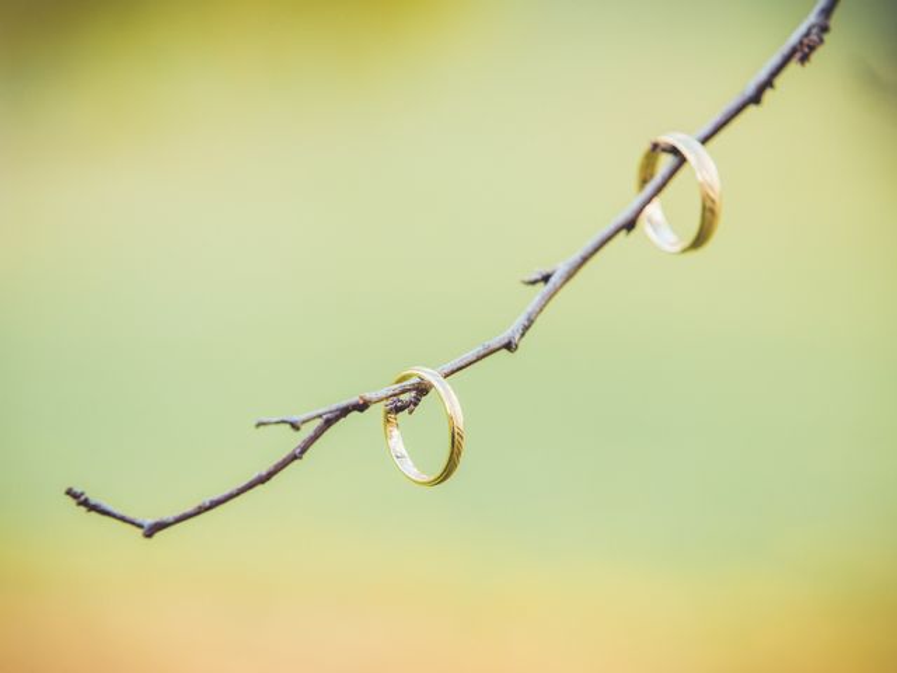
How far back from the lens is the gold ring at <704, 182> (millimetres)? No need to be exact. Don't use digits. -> two hundred one millimetres
